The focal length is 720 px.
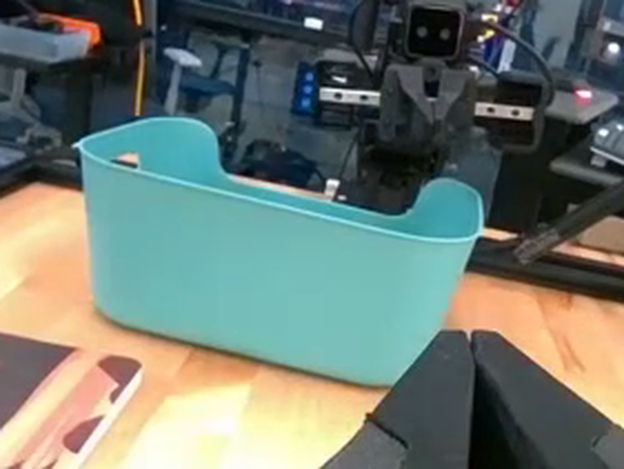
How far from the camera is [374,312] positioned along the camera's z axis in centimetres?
45.2

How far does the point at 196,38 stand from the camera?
3496mm

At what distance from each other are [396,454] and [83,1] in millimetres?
2479

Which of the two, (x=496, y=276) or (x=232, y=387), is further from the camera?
(x=496, y=276)

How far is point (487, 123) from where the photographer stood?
0.587 m

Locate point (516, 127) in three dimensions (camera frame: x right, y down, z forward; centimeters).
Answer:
(17.1, -8.9, 58.4)

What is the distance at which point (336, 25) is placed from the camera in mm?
3424

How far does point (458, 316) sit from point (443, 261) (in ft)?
0.669

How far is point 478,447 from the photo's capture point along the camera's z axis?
3.40 inches

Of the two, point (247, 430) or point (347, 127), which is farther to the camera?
point (347, 127)

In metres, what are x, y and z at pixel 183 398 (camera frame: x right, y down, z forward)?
(-0.075, 0.098, 0.439)

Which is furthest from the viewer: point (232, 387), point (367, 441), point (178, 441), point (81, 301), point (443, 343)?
point (81, 301)

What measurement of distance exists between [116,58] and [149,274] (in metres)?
2.014

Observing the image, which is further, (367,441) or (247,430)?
(247,430)

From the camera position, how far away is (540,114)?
58.1 cm

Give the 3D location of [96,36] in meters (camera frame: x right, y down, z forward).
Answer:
(-0.611, -0.569, 2.158)

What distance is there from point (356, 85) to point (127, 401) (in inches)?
12.12

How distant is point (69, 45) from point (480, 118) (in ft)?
5.300

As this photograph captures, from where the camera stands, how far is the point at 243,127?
3.564 m

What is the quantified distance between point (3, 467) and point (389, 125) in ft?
1.159

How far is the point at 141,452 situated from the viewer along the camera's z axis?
1.271 ft

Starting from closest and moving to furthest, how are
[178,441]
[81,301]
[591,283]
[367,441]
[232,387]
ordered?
1. [367,441]
2. [178,441]
3. [232,387]
4. [81,301]
5. [591,283]

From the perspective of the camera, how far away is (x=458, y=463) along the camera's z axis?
0.216ft
